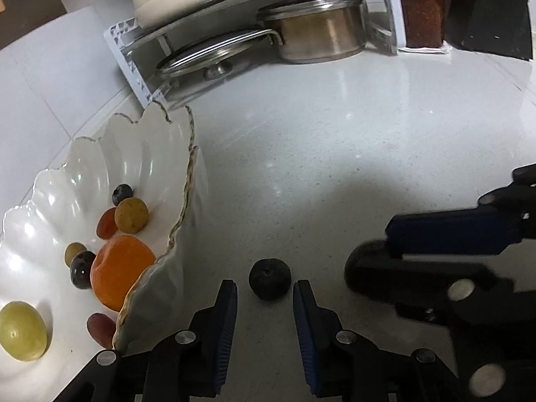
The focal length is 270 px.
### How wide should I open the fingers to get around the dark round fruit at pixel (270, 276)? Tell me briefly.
About 2.2 centimeters.

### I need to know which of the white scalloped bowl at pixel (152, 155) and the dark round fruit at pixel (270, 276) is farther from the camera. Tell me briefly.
The farther one is the white scalloped bowl.

